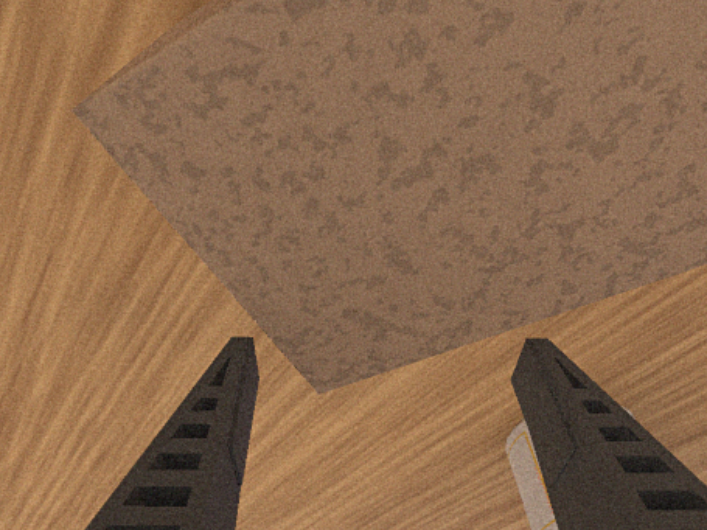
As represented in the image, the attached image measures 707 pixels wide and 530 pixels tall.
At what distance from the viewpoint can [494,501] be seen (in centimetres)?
33.3

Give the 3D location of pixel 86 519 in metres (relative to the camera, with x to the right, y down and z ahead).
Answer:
(-0.205, 0.195, 0.331)

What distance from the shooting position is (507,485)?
320mm

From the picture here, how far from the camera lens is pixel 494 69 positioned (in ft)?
0.28

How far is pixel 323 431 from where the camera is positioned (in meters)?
0.27

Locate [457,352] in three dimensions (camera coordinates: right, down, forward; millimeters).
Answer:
(52, 45, 236)

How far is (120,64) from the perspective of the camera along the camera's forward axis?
14.9 centimetres

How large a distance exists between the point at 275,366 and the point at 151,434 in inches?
3.97

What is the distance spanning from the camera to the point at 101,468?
11.38 inches

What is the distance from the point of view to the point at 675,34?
0.273 ft

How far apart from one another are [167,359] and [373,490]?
0.18 meters

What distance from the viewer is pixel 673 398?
26.6 cm

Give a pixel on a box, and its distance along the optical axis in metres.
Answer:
(480, 126), 0.091 metres
